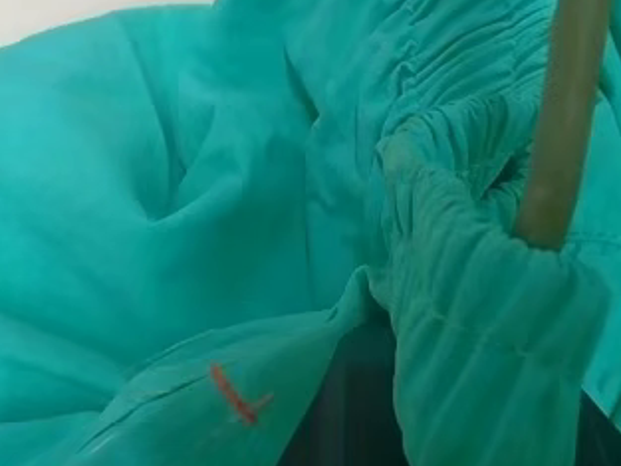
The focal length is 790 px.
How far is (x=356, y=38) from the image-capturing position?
0.136 metres

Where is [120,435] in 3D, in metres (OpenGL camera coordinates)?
(-0.023, -0.025, -0.095)

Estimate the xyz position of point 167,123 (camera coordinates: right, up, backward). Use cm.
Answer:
(-3.0, 2.4, -17.3)

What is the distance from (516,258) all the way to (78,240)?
0.388ft

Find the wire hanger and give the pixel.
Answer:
[578,26]

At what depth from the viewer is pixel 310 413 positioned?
0.213ft

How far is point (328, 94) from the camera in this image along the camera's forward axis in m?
0.142

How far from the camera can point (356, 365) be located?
6.7 cm

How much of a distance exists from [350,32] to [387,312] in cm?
7.0

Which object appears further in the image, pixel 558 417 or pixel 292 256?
pixel 292 256

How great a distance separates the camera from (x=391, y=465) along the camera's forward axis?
0.196ft

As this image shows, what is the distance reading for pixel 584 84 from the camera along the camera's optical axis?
0.059 meters

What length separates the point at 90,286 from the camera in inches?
6.11

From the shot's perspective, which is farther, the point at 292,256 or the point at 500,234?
the point at 292,256

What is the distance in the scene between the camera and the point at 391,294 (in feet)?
0.263

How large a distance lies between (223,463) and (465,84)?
54 mm
